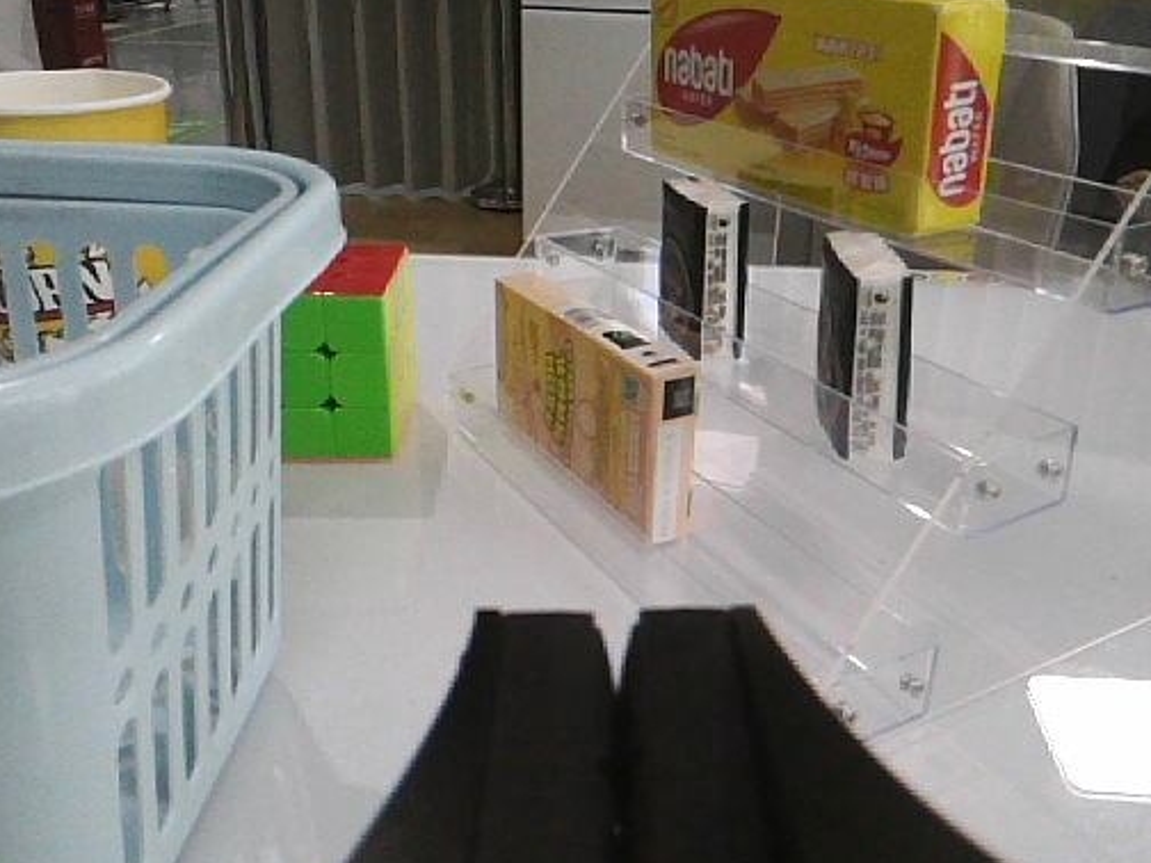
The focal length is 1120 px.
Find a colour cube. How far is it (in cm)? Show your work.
Position in the image: (348, 352)
Opposite edges: (350, 245), (350, 460)
Apparent size = 460 - 245 = 215 px
True size: about 11.6 cm
Distance = focal length * true size / apparent size = 1120 * 11.6 / 215 = 60.4 cm
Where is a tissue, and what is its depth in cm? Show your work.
Position in the image: (866, 348)
Opposite edges: (859, 455), (868, 234)
Apparent size = sqrt((868 - 859)^2 + (455 - 234)^2) = 221 px
True size: about 8.4 cm
Distance = focal length * true size / apparent size = 1120 * 8.4 / 221 = 42.6 cm
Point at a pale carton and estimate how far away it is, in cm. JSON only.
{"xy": [599, 405], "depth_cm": 51.6}
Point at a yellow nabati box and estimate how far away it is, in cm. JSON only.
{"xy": [821, 85], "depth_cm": 48.2}
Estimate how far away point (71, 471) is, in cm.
20.9
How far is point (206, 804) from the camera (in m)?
0.36
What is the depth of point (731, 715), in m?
0.10
